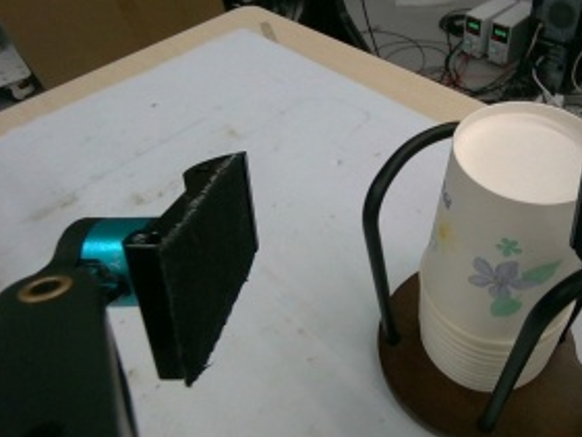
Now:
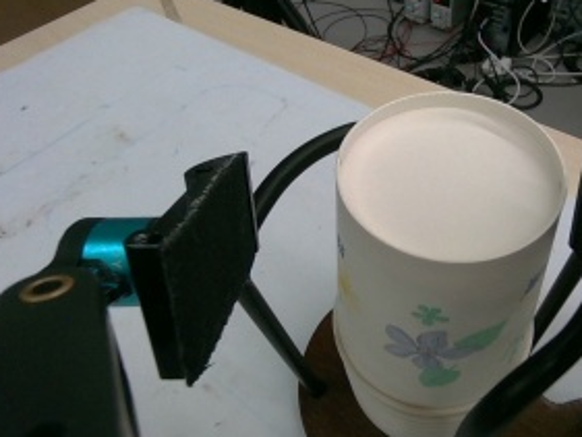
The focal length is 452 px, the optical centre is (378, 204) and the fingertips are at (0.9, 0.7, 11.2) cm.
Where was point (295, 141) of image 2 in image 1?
[374, 147]
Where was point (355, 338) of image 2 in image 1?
[443, 278]
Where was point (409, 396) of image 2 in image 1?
[478, 328]
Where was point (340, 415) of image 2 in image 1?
[412, 359]
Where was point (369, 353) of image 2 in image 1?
[454, 287]
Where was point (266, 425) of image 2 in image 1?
[348, 365]
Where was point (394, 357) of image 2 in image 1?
[474, 287]
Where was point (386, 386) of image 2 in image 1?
[460, 320]
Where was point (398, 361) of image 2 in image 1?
[477, 291]
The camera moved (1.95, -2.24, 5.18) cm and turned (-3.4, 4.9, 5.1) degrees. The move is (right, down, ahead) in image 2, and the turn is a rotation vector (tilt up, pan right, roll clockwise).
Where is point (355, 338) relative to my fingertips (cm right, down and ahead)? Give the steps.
Match in image 1: (443, 278)
Lens distortion: small
Corrected for the turn = (443, 278) rotated by (3.4, -4.9, -5.1) degrees = (409, 246)
Disparity in y = 246 - 338 = -92 px
Pixels from centre = 246 - 204 = 42 px
Depth = (focal length * move down - pixels from centre * move ahead) / disparity = (452 * (-2.24) - 42 * 5.18) / (-92) = (-1012.48 - 217.56) / (-92) = -1230.04 / (-92) = 13.4 cm
Right of the camera = (x - centre x) * depth / focal length = (355 - 378) * 13.4 / 452 = -0.7 cm
Down from the camera = (y - centre y) * depth / focal length = (338 - 204) * 13.4 / 452 = 4.0 cm
Offset = (right, down, depth) - fingertips = (-0.7, 4.0, 13.4) - (0.9, 0.7, 11.2) = (-1.6, 3.3, 2.2) cm
Would closing now pinch that exact spot? no
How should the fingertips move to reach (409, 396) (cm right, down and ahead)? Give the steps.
Match in image 1: (478, 328)
Lens distortion: small
Corrected for the turn = (478, 328) rotated by (3.4, -4.9, -5.1) degrees = (446, 291)
Disparity in y = 291 - 396 = -105 px
Pixels from centre = 291 - 204 = 87 px
Depth = (focal length * move down - pixels from centre * move ahead) / disparity = (452 * (-2.24) - 87 * 5.18) / (-105) = (-1012.48 - 450.66) / (-105) = -1463.14 / (-105) = 13.9 cm
Right of the camera = (x - centre x) * depth / focal length = (409 - 378) * 13.9 / 452 = 1.0 cm
Down from the camera = (y - centre y) * depth / focal length = (396 - 204) * 13.9 / 452 = 5.9 cm
Offset = (right, down, depth) - fingertips = (1.0, 5.9, 13.9) - (0.9, 0.7, 11.2) = (0.1, 5.2, 2.7) cm
Would closing now pinch that exact spot? no
